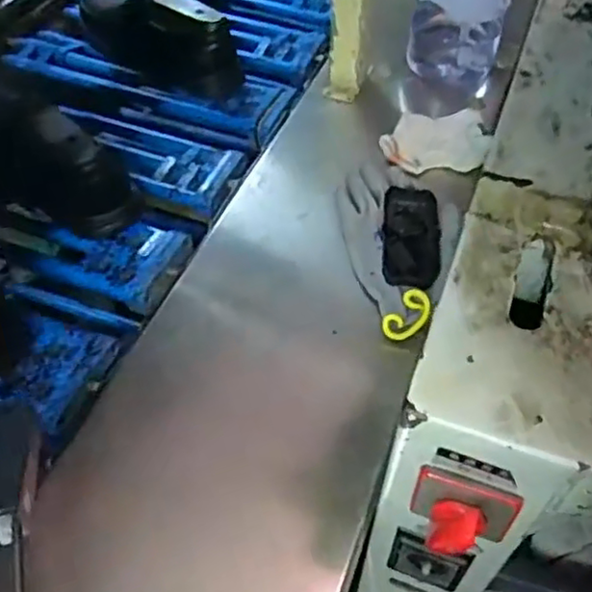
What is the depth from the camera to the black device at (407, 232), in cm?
60.9
